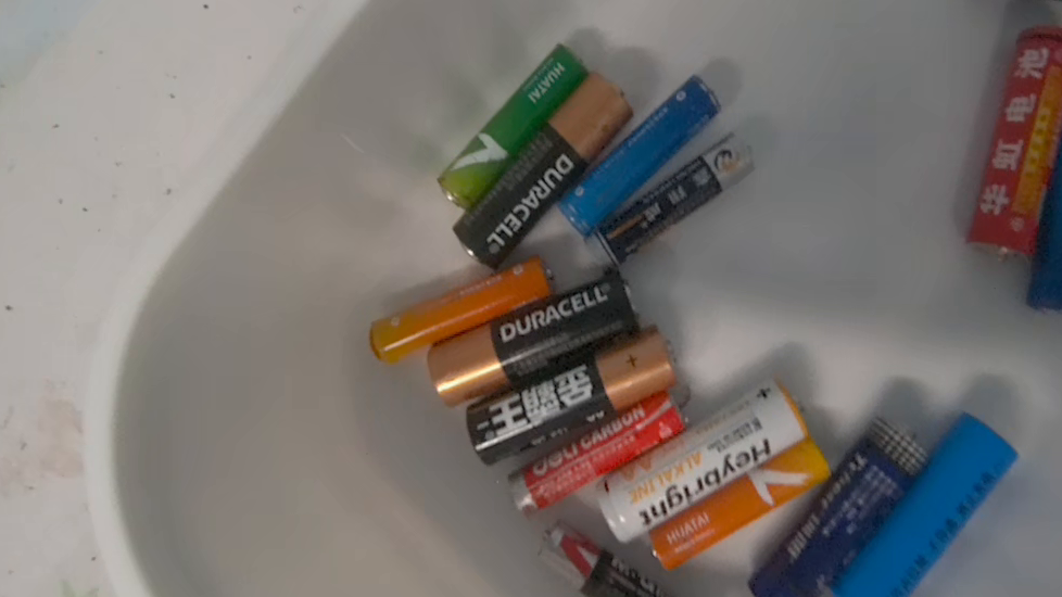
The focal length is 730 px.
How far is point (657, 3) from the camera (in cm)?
18.6
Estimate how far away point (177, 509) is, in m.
0.121
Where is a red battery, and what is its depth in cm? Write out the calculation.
Location: (1050, 49)
Edges: (998, 252), (1052, 27)
Size in the image = sqrt((1052 - 998)^2 + (252 - 27)^2) = 231 px
Actual size: about 5.1 cm
Depth = focal length * actual size / size in the image = 730 * 5.1 / 231 = 16.1 cm
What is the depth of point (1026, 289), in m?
0.177
